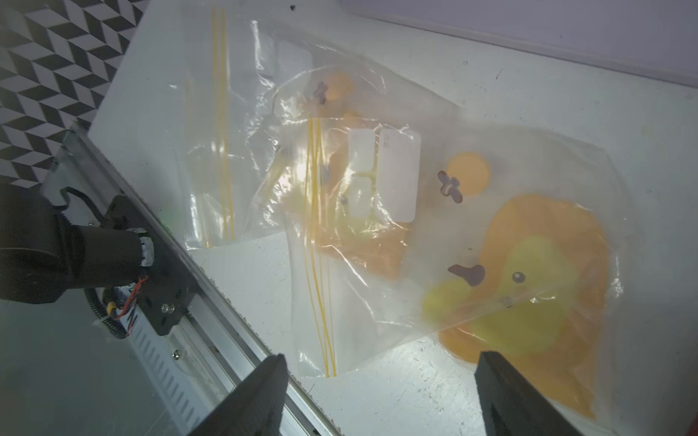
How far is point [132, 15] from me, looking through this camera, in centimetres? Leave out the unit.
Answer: 42.0
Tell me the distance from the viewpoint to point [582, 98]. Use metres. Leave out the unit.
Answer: 0.169
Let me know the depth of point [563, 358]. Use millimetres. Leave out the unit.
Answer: 151
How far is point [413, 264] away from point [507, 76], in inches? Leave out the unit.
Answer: 6.2
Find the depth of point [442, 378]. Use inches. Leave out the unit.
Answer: 7.1
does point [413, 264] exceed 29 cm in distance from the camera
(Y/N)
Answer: N
